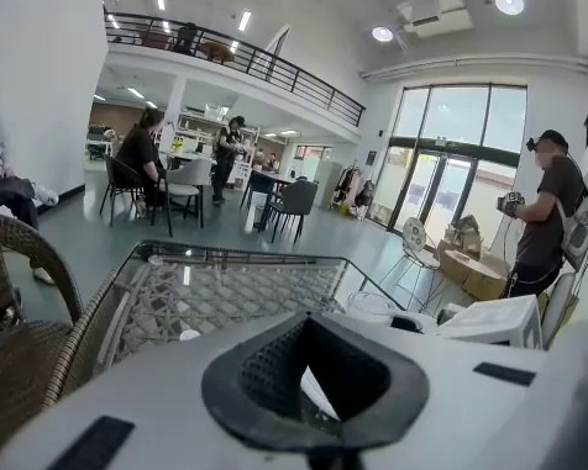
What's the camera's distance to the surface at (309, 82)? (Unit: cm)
374.9 centimeters
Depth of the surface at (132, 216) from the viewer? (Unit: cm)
162.5 centimeters
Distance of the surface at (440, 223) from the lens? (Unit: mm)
3413 millimeters
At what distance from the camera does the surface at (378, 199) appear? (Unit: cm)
474.3 centimeters
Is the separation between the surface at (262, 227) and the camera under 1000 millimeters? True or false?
false
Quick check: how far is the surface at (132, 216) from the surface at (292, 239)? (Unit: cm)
182.2 centimeters
